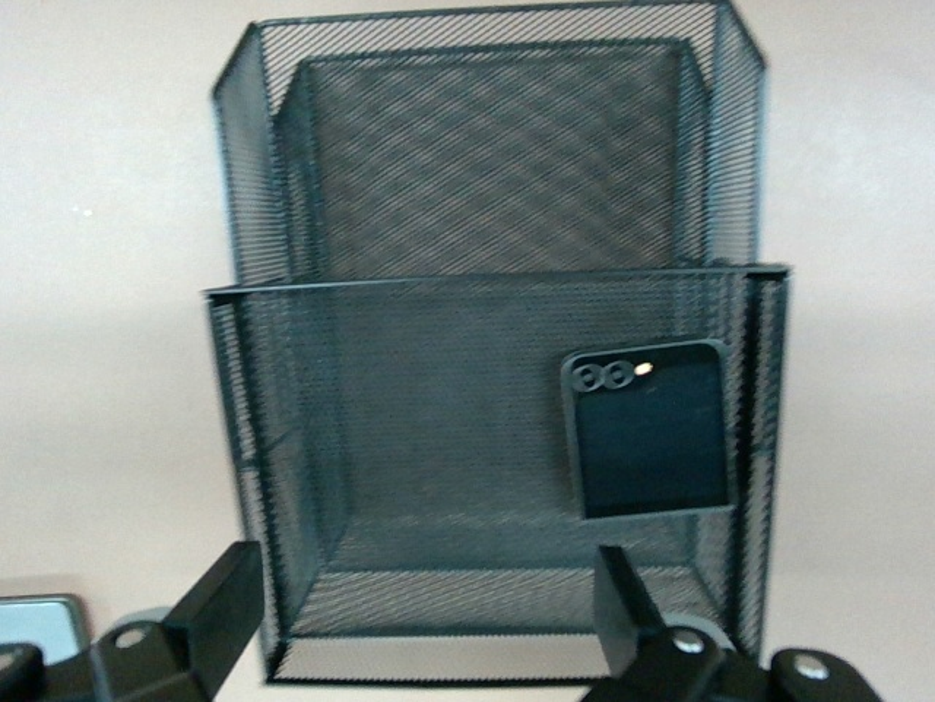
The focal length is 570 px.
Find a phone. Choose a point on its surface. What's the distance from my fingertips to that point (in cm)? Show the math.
Where the fingertips would meet: pixel (433, 559), depth ~ 16.4 cm
Phone: pixel (645, 405), depth ~ 25.5 cm
Forward = object depth - fingertip depth = 25.5 - 16.4 = 9.1 cm
Right of the fingertips ~ 8.9 cm
Down from the fingertips ~ -3.6 cm
Total distance = sqrt(forward**2 + right**2 + down**2) = sqrt(9.1**2 + 8.9**2 + (-3.6)**2) = 13.2 cm
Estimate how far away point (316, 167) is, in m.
0.373
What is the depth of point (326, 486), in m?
0.384
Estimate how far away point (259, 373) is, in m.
0.285
